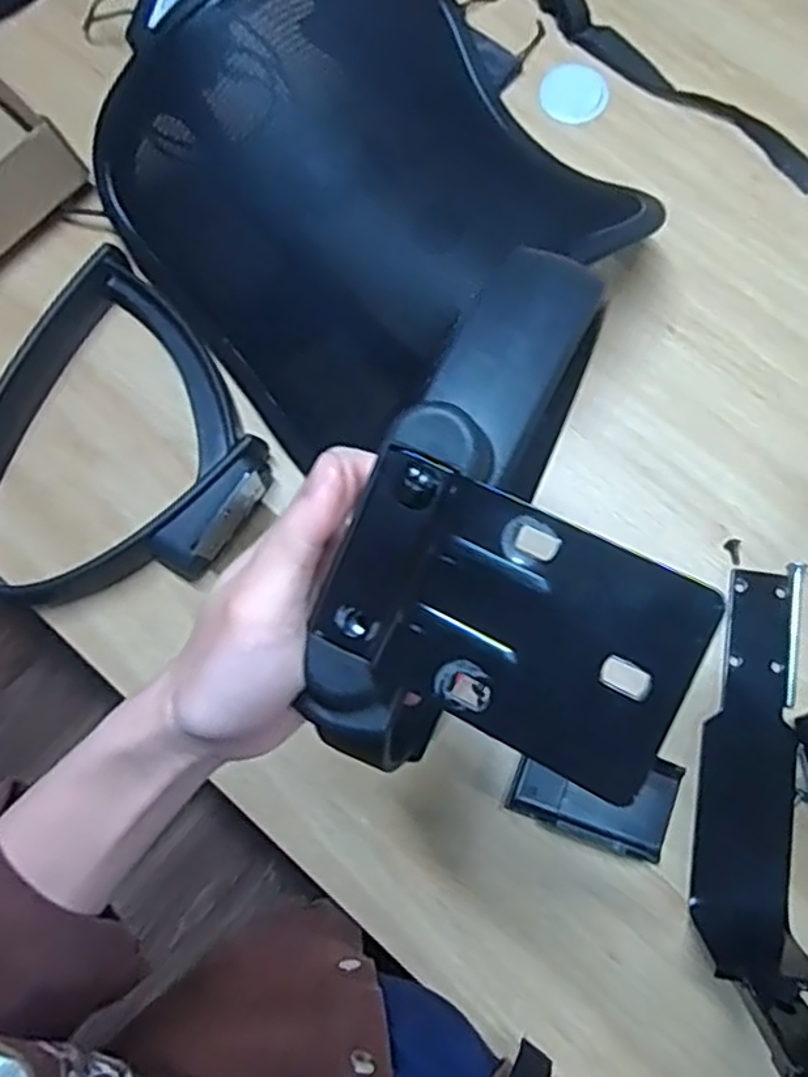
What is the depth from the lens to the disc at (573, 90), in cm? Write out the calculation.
Edges: (538, 94), (609, 94)
Physical size parallel to the image plane ~ 7.1 cm
Size in the image = 609 - 538 = 71 px
Focal length ~ 770 px
Depth = focal length * physical size / size in the image = 770 * 7.1 / 71 = 77.0 cm
